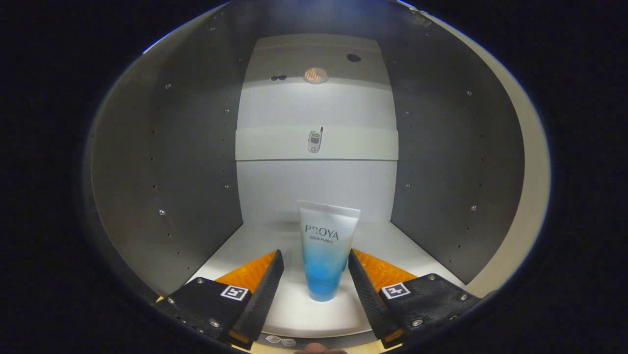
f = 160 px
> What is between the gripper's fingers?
a white and blue PROYA tube
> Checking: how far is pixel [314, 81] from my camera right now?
The camera sees pixel [314, 81] at a depth of 11.2 inches.
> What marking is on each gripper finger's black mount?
a square black-and-white marker
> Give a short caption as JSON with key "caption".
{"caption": "A gripper with its fingers around a cosmetic tube inside a grey-walled enclosure"}
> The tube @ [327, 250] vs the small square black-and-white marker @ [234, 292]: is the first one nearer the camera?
no
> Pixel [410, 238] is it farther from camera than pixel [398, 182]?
no
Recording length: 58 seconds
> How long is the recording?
58 seconds
